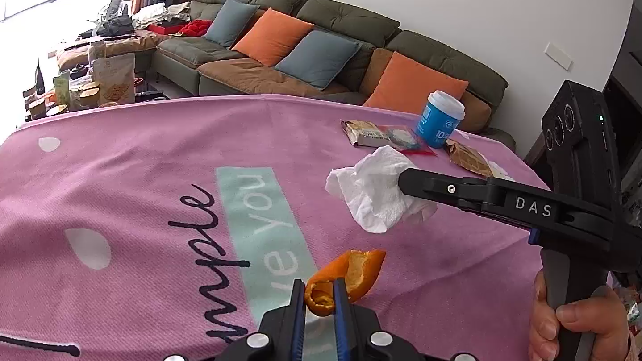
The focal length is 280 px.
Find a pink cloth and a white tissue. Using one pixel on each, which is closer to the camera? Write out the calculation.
Pink cloth: pixel (112, 288), depth ≈ 10.4 cm
White tissue: pixel (367, 187), depth ≈ 15.9 cm
Comparison: 10.4 < 15.9
Closer: pink cloth
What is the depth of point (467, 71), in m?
1.04
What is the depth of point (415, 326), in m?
0.14
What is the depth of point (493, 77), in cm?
100.7
